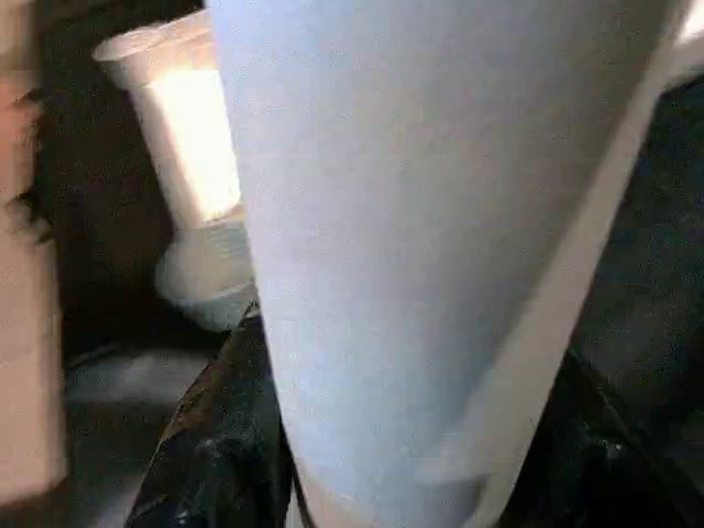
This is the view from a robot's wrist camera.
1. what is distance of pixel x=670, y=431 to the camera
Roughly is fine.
around 19 cm
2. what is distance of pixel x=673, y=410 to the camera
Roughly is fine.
around 20 cm
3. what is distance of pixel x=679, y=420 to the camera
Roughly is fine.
around 19 cm
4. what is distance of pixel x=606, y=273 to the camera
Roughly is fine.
around 24 cm
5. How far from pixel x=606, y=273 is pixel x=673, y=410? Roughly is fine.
around 8 cm
